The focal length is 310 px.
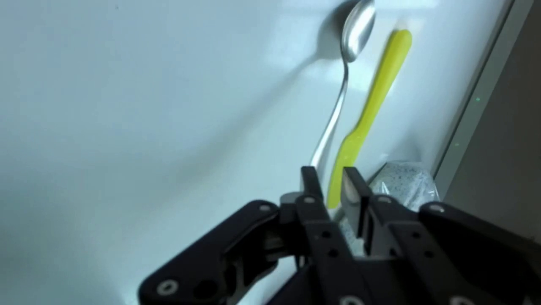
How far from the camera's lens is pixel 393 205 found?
125mm

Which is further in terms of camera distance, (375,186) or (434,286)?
(375,186)

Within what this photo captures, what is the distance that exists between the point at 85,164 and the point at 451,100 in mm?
363

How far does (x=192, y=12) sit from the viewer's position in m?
0.17

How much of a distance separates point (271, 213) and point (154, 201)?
0.10m

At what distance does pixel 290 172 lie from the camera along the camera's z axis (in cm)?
25.0

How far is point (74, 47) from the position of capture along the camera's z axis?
5.61 inches

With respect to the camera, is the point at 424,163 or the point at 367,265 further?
the point at 424,163

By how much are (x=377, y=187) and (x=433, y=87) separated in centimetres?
12.1

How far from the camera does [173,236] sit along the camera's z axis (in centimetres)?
20.9

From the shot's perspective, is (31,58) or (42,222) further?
(42,222)

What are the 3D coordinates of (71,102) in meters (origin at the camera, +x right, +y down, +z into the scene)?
(-0.097, -0.024, 0.149)

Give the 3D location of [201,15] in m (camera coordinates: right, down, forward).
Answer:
(-0.039, -0.075, 0.169)

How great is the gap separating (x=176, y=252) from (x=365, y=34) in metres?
0.20

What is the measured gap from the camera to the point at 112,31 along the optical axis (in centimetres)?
14.9

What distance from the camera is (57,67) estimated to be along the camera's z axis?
0.14 metres

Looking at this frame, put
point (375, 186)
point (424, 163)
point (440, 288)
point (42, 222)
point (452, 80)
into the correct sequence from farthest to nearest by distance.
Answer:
point (424, 163), point (452, 80), point (375, 186), point (42, 222), point (440, 288)

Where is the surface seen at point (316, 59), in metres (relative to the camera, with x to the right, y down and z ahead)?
(0.032, -0.068, 0.224)

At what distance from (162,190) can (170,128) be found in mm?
40

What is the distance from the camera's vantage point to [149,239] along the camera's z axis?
0.20 m

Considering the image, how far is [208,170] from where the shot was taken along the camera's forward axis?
206 millimetres

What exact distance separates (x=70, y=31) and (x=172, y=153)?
79 mm

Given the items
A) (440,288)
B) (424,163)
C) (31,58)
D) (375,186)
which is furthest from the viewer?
(424,163)
